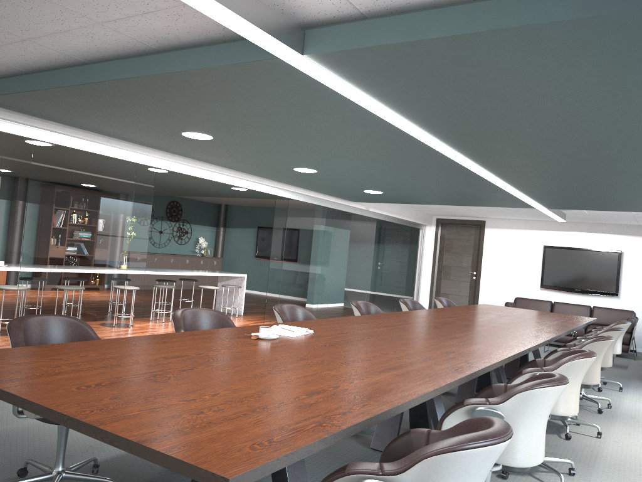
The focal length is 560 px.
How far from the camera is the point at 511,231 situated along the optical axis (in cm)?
1090

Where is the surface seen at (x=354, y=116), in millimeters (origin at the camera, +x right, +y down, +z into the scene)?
(206, -765, 3419)

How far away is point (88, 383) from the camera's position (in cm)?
173

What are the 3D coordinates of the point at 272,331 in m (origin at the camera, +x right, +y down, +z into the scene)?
(-0.27, 0.50, 3.09)

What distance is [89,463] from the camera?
2.83 metres

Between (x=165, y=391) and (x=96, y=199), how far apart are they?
12.3ft

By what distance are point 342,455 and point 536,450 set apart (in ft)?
4.41

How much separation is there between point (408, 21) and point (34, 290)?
12.6ft

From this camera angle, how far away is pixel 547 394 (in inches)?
86.2

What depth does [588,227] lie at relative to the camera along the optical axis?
10178 millimetres

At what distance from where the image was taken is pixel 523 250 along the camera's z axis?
10.8 m

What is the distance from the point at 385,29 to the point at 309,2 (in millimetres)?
337

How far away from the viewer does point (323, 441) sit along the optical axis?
56.1 inches

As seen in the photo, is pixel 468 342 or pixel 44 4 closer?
pixel 44 4

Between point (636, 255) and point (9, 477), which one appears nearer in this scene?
point (9, 477)

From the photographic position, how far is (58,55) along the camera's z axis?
329 centimetres

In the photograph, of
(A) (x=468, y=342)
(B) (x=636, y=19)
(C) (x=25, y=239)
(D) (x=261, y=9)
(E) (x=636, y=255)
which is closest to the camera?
(B) (x=636, y=19)

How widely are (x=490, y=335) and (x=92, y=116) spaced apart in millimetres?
3338

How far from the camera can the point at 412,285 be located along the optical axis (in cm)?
1133

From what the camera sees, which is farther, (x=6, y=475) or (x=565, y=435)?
(x=565, y=435)

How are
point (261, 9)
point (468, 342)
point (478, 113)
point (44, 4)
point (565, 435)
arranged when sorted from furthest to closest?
point (565, 435), point (468, 342), point (478, 113), point (44, 4), point (261, 9)

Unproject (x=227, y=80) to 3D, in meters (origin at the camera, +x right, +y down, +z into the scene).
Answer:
(-0.49, -0.84, 2.91)

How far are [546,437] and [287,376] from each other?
2.79 m
